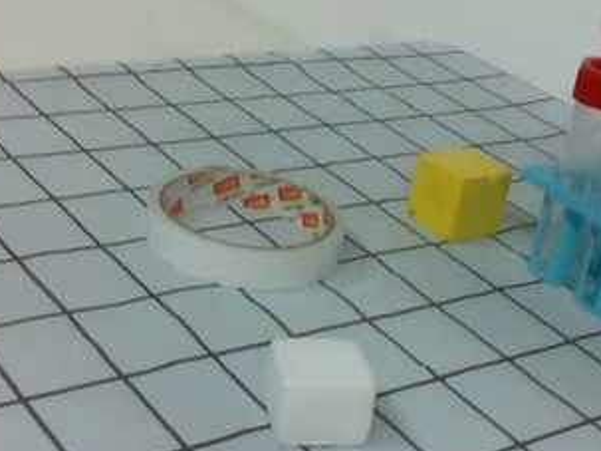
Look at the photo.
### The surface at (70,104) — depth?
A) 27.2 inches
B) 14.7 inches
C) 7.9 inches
A

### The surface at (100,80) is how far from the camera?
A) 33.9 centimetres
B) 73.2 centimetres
B

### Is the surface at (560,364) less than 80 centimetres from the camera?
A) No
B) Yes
B

